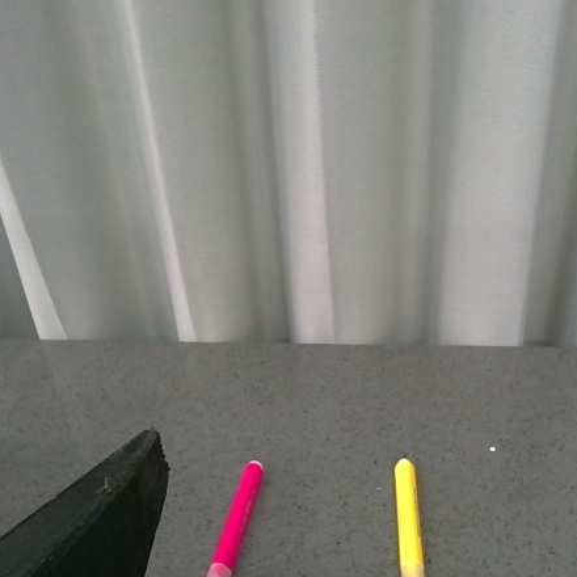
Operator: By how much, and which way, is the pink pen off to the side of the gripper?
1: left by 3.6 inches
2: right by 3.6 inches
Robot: 1
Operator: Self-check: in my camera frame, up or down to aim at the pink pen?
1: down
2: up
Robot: 1
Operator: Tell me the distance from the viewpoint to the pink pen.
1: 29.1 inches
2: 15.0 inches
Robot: 2
